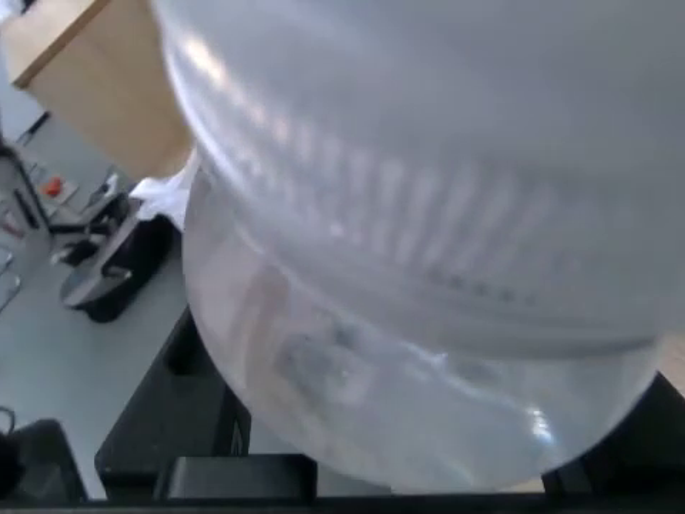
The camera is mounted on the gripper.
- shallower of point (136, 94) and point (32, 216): point (136, 94)
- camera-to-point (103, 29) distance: 31.1 inches
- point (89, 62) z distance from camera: 31.5 inches
